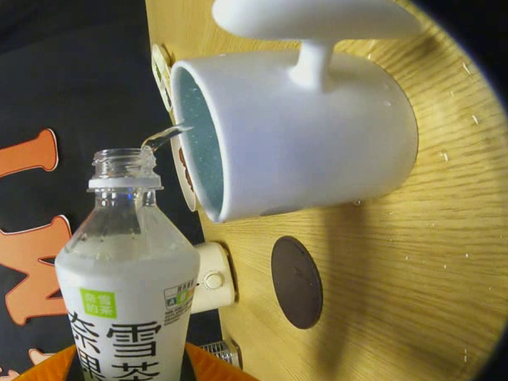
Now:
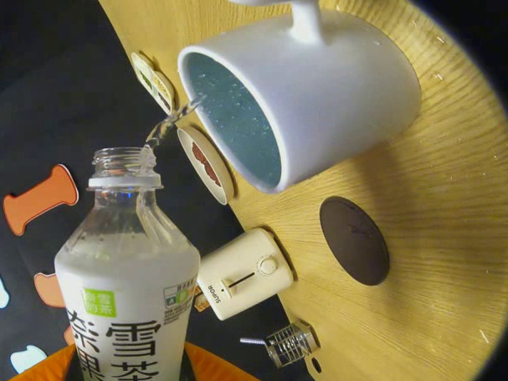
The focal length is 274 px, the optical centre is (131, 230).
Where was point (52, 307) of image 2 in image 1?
[2, 266]
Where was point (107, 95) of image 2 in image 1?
[119, 75]
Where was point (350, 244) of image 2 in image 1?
[291, 284]
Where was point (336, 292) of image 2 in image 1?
[268, 324]
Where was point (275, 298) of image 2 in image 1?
[215, 312]
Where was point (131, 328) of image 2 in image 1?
moved
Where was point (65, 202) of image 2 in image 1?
[43, 166]
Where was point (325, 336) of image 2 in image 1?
[248, 360]
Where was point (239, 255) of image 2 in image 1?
hidden
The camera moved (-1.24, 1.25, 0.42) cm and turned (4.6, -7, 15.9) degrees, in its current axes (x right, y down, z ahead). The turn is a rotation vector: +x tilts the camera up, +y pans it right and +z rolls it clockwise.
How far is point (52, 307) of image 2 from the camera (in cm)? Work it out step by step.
Match in image 1: (2, 266)
Lens distortion: too large to triangulate
Depth ≈ 80.1 cm
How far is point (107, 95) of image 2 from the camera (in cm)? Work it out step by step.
Match in image 1: (119, 75)
Lens distortion: too large to triangulate
Depth ≈ 75.9 cm
